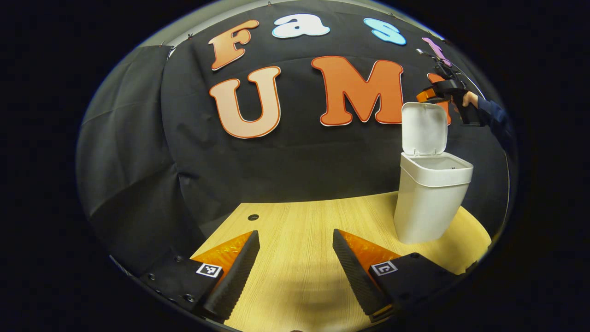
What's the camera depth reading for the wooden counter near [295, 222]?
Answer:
22.2 inches
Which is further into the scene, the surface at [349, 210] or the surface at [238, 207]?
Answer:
The surface at [238, 207]
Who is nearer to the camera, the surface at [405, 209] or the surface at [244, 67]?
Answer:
The surface at [405, 209]
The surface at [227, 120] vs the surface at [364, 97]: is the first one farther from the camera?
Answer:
Yes
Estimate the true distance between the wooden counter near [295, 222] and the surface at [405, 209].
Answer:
16.3 inches
